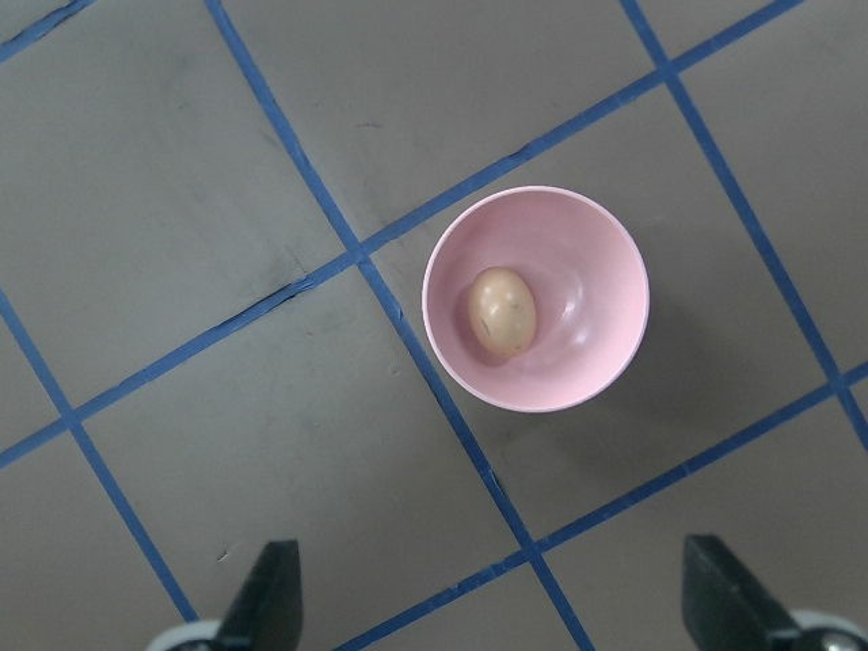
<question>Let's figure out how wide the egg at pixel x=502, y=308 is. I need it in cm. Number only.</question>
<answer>4.3</answer>
